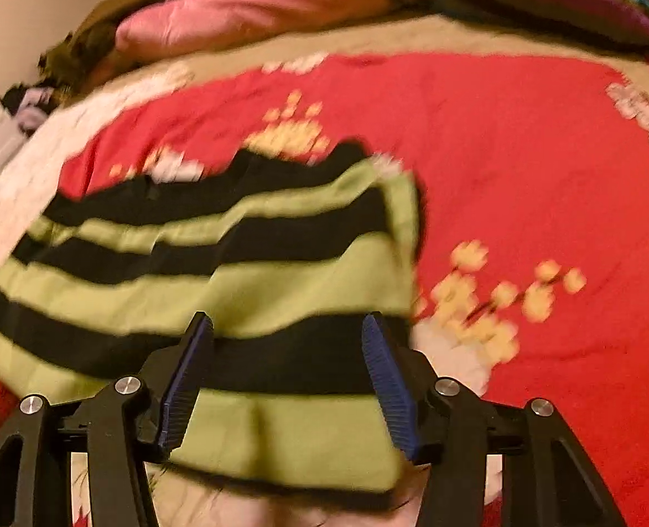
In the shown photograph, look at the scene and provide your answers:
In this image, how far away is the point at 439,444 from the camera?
0.064 meters

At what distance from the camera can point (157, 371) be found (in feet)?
0.267

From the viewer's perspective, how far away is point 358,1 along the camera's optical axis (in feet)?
1.846

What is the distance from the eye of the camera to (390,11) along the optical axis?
608 millimetres

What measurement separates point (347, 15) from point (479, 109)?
1.563ft

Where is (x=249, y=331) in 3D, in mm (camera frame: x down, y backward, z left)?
(38, -182, 40)

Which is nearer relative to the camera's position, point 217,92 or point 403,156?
point 403,156

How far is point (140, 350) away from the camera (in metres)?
0.177

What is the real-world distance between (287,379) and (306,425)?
25 millimetres

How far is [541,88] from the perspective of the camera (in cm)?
31.1

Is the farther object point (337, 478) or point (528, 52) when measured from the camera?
point (528, 52)

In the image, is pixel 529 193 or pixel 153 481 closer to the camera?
pixel 153 481

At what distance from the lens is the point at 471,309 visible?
0.191 m

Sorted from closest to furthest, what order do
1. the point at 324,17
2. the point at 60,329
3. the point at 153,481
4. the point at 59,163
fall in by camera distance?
the point at 153,481 < the point at 60,329 < the point at 59,163 < the point at 324,17

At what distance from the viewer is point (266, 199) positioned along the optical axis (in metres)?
0.223

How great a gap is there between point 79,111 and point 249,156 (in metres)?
0.776

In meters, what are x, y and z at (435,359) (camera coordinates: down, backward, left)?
(0.053, -0.178, -0.062)

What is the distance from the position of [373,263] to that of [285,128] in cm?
23.8

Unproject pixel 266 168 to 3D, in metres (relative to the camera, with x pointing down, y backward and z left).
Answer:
(-0.083, -0.285, 0.050)

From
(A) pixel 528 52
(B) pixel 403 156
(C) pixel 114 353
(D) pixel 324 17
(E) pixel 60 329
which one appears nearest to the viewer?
(C) pixel 114 353

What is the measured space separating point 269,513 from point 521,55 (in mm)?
580

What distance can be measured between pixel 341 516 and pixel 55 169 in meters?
0.691

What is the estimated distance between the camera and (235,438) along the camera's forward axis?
145 mm
